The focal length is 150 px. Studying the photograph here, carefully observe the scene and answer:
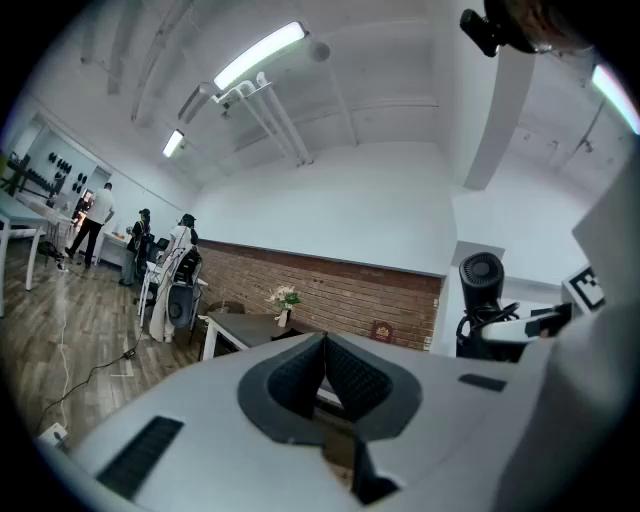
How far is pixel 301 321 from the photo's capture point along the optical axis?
1437mm

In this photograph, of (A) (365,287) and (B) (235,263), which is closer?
(A) (365,287)

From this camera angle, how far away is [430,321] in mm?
1025

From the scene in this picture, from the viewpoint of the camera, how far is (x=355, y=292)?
1347mm

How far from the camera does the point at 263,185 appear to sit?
229.6 cm

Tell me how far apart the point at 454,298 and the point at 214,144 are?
4258 millimetres

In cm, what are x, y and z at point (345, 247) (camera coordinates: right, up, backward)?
(21.5, 8.3, -138.1)

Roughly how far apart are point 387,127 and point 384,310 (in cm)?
211.6

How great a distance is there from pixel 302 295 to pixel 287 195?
1.341m

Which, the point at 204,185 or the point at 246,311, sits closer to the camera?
the point at 246,311

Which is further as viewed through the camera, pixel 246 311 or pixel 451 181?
pixel 246 311

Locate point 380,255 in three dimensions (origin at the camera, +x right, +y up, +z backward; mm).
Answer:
(494, 8, -1231)

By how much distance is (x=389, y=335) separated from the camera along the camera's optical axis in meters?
1.057

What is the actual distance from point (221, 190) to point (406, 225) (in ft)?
12.701

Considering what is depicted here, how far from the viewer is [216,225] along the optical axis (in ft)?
8.255

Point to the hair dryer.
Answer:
[483,284]

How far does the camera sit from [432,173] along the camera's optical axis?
1.267 meters

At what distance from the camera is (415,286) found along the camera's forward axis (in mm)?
1167
